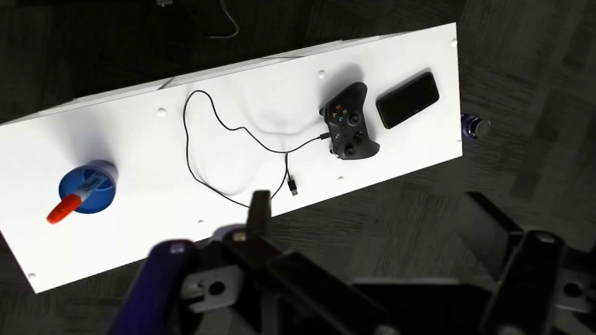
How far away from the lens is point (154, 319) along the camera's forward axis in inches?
3.14

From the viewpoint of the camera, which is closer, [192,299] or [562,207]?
[192,299]

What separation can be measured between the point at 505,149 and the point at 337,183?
4.392 feet

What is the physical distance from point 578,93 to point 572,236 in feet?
2.793

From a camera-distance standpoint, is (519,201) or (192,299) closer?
(192,299)

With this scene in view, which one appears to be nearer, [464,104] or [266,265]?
[266,265]

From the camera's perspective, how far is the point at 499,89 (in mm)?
1597

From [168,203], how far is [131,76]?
2.210ft

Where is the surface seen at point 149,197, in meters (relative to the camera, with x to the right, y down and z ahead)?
(-0.273, 0.055, 0.644)

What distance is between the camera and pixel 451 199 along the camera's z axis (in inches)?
66.54

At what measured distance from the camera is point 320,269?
0.301ft

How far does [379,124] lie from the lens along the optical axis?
740 mm

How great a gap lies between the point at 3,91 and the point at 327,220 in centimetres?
119.7

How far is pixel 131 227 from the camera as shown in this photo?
0.651m

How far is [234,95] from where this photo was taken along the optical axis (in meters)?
0.640

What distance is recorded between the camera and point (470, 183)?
66.85 inches

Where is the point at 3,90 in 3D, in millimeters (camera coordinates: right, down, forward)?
(-883, -231, 1056)

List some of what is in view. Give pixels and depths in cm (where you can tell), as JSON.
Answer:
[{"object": "phone", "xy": [408, 100], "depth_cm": 73.4}, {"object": "thin black cable", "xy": [187, 137]}, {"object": "black game controller", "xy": [352, 121], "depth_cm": 66.4}, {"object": "cup", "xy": [99, 200], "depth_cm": 55.8}]
